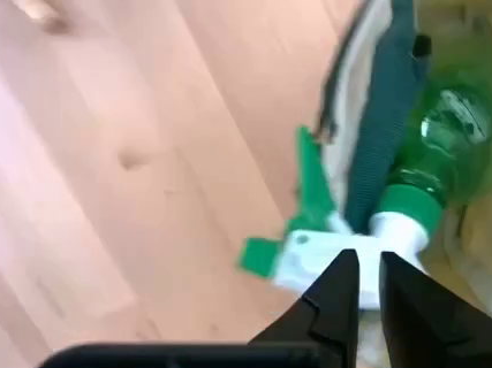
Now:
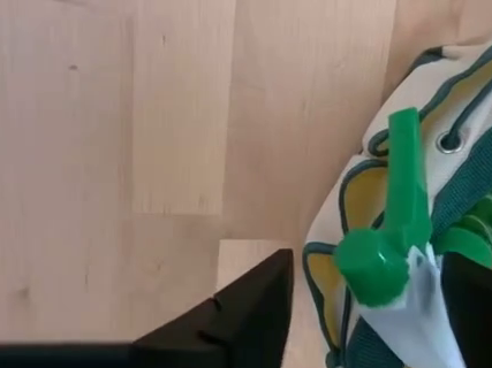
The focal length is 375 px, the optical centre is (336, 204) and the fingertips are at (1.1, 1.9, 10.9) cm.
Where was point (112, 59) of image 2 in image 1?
[179, 176]
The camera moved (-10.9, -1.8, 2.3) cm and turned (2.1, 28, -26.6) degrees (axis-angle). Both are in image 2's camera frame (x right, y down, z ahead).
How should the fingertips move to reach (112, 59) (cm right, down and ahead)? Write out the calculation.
Match in image 1: (179, 176)
Lens distortion: small
Corrected for the turn = (179, 176) rotated by (-2.1, -28, 26.6) degrees = (-64, 32)
Shift in x = -64 - 112 = -176 px
Pixels from centre = -64 - 336 = -400 px
Depth = (focal length × move right - pixels from centre × move ahead) / shift = (375 × (-10.9) - (-400) × 2.3) / (-176) = (-4087.5 - (-920)) / (-176) = -3167.5 / (-176) = 18.0 cm
Right of the camera ≈ -10.9 cm
Down from the camera ≈ -7.1 cm
From the fingertips = (right, down, depth) - fingertips = (-10.9, -7.1, 18.0) - (1.1, 1.9, 10.9) = (-12.0, -9.0, 7.1) cm
Between the fingers? no
